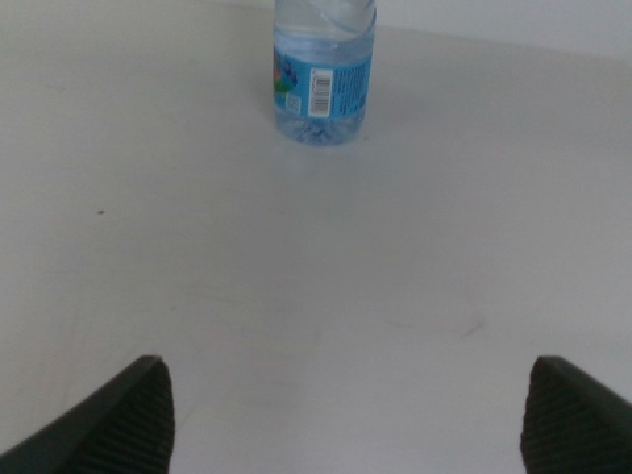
how far should the hand go to the side and up or down to be in front of the bottle at (321, 79) -> 0.3in left; 1.3in up
